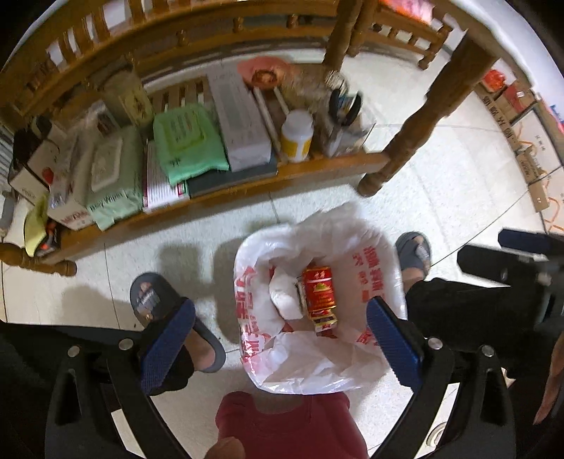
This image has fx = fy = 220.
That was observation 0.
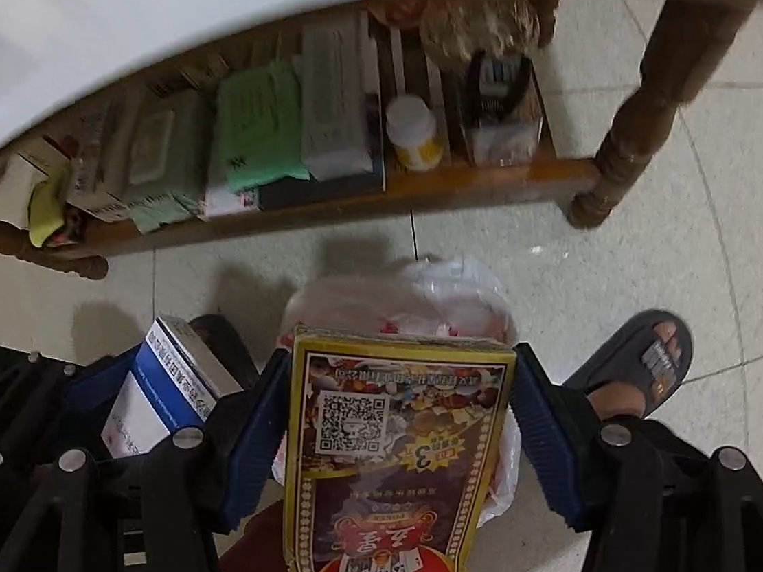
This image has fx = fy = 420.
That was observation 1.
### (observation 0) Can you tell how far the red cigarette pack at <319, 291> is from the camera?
The red cigarette pack at <319, 291> appears at a camera distance of 423 mm.

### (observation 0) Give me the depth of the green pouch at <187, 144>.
Looking through the camera, the green pouch at <187, 144> is about 288 mm away.

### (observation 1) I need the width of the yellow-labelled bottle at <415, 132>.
The width across the yellow-labelled bottle at <415, 132> works out to 46 mm.

